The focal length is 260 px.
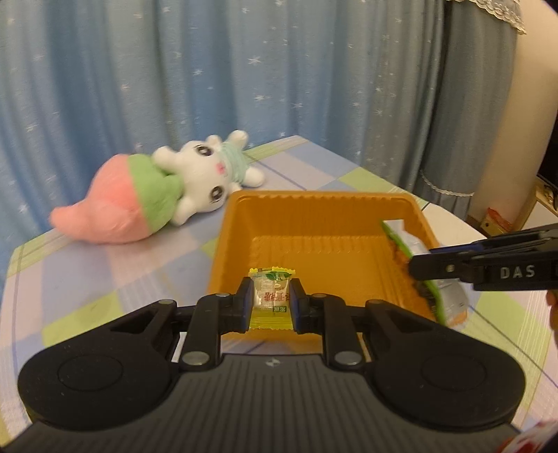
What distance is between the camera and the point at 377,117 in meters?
1.11

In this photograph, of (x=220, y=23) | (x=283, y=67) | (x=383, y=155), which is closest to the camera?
(x=220, y=23)

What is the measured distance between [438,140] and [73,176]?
1473 millimetres

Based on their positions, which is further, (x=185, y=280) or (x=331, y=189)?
(x=331, y=189)

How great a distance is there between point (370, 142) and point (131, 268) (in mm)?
1193

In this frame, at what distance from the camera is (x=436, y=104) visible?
40.50 inches

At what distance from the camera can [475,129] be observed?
0.90 meters

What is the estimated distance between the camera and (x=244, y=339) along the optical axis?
0.27 m

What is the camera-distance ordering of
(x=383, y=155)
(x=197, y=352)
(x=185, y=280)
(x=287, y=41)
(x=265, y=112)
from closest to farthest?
(x=197, y=352)
(x=185, y=280)
(x=287, y=41)
(x=265, y=112)
(x=383, y=155)

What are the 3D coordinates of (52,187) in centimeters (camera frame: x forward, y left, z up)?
(42.7, 49.8, 7.6)

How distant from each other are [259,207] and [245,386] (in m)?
0.32

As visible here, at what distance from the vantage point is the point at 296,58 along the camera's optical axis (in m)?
0.69

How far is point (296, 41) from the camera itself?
0.65m

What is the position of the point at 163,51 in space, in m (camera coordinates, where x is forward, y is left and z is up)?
(0.425, 0.229, 0.355)

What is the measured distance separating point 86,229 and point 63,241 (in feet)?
0.44

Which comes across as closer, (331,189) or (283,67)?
(331,189)

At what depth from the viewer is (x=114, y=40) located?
12.72 inches

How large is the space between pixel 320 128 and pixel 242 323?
35.81 inches

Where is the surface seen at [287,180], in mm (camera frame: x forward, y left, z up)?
(517, -30, 81)

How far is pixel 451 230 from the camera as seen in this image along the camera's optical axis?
391 millimetres

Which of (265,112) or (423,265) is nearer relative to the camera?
(423,265)

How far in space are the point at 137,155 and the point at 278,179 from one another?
276mm

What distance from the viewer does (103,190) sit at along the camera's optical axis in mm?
320
